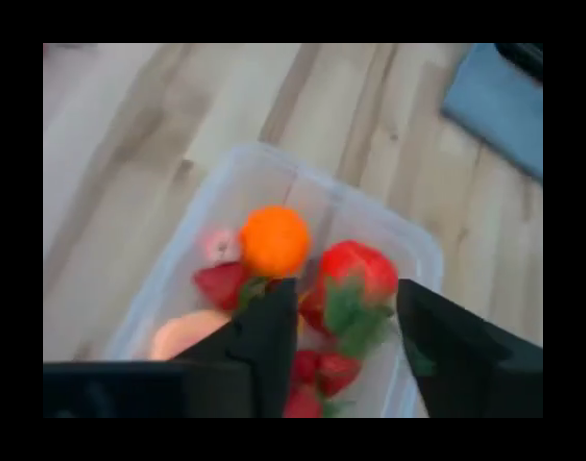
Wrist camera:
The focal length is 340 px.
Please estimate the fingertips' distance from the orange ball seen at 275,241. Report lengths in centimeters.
12.5 centimeters in a straight line.
